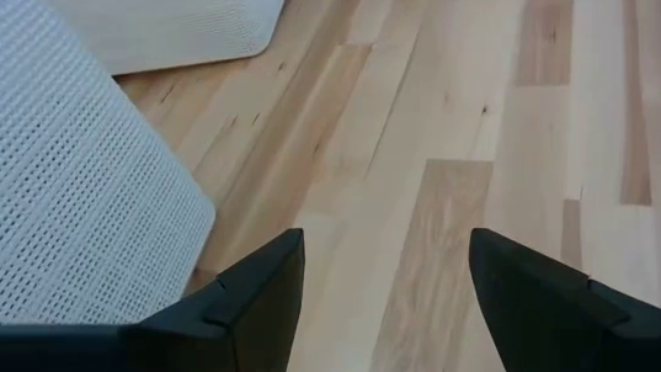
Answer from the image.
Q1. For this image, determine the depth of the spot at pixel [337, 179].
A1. about 0.320 meters

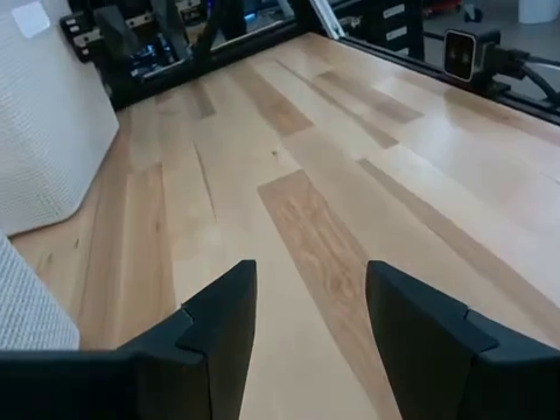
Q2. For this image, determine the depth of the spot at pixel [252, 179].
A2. about 0.357 meters

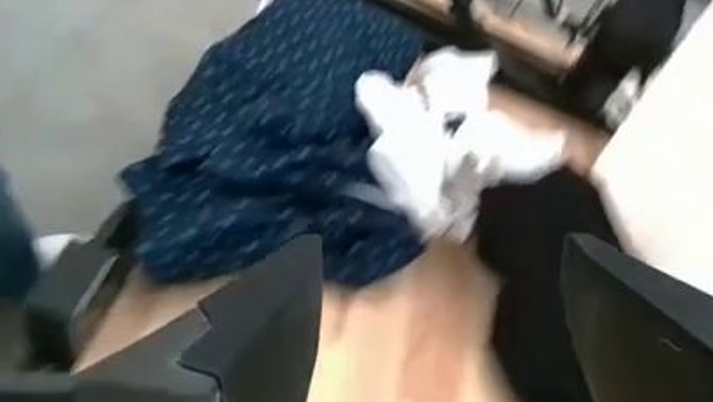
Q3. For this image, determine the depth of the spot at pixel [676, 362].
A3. about 0.068 meters

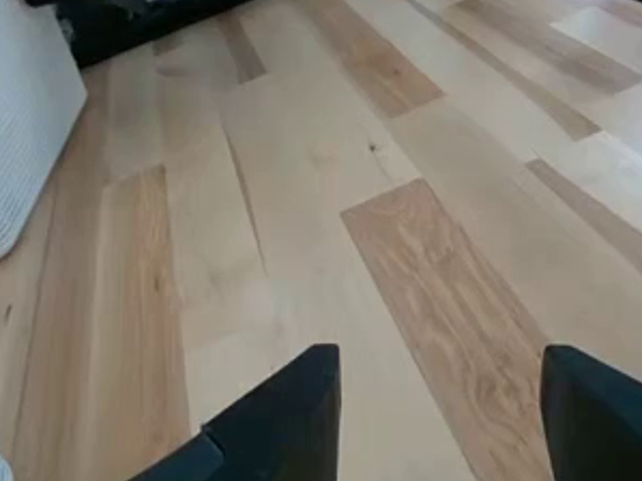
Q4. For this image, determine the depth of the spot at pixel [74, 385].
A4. about 0.321 meters

